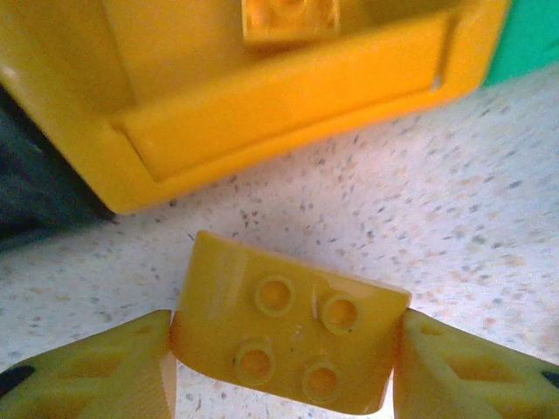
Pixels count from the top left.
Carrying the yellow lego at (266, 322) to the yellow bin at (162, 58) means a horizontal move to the left in the frame.
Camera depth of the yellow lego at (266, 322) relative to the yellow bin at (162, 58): closer.
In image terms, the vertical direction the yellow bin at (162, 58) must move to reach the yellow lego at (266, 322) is down.
